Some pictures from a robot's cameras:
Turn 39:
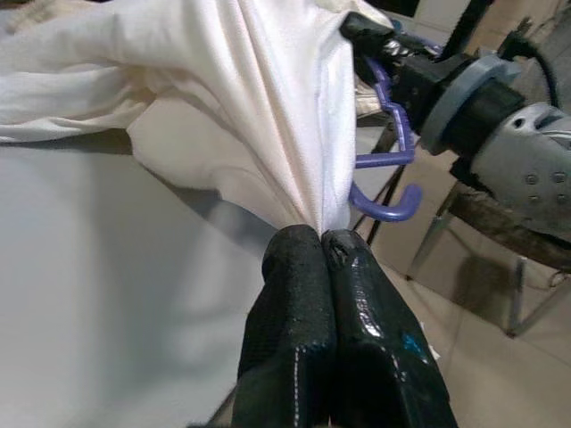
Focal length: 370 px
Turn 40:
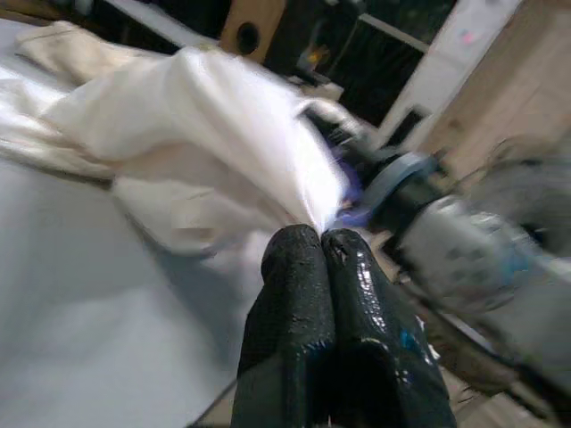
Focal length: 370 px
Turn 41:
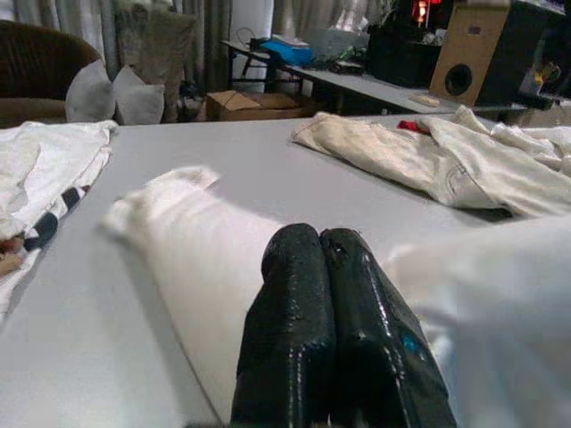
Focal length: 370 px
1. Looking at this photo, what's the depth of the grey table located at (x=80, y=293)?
Estimated at 31.2 centimetres.
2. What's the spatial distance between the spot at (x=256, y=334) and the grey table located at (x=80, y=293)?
Around 30.8 centimetres.
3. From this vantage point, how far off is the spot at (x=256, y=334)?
The camera is 6.2 centimetres from the spot at (x=256, y=334).
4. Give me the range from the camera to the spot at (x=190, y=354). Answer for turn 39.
The depth is 20.9 centimetres.
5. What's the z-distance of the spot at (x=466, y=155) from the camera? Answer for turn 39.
Estimated at 21.7 centimetres.
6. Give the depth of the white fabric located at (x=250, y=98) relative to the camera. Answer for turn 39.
13.4 centimetres, roughly.
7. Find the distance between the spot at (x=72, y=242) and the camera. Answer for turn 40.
The spot at (x=72, y=242) sits about 26.3 centimetres away.
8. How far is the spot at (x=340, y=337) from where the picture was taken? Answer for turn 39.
I'd say 6.1 centimetres.
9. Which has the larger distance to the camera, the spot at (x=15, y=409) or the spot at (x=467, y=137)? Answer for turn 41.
The farther one is the spot at (x=467, y=137).
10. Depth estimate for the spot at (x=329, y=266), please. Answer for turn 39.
Estimated at 7.6 centimetres.
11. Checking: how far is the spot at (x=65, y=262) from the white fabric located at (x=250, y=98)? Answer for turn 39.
Estimated: 16.3 centimetres.
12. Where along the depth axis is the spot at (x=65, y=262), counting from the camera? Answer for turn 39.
Looks like 21.8 centimetres.
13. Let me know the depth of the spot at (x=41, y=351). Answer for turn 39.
Around 17.8 centimetres.
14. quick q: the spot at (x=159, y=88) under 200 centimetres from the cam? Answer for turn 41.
yes
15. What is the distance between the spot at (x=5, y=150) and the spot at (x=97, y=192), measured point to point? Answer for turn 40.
Approximately 8.1 centimetres.
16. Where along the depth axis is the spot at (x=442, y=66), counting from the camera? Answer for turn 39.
21.3 centimetres from the camera.
